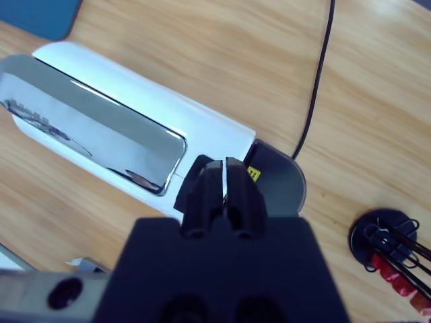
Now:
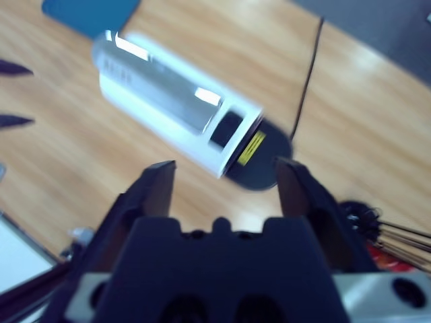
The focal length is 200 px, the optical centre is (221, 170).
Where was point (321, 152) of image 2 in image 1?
[343, 150]
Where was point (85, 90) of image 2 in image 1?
hidden
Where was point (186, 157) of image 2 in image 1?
hidden
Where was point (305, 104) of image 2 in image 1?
[320, 88]
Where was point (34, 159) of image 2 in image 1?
[14, 186]
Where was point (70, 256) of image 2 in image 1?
hidden
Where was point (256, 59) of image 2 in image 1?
[251, 32]
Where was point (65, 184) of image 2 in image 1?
[51, 211]
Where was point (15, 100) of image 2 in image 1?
out of view
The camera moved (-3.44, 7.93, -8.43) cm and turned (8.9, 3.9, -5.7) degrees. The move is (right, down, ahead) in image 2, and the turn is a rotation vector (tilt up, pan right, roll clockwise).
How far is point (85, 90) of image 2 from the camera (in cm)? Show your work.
Same point in image 1: hidden, so can't triangulate
Depth ≈ 46.9 cm
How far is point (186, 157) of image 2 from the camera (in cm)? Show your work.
Same point in image 1: hidden, so can't triangulate
Depth ≈ 45.1 cm
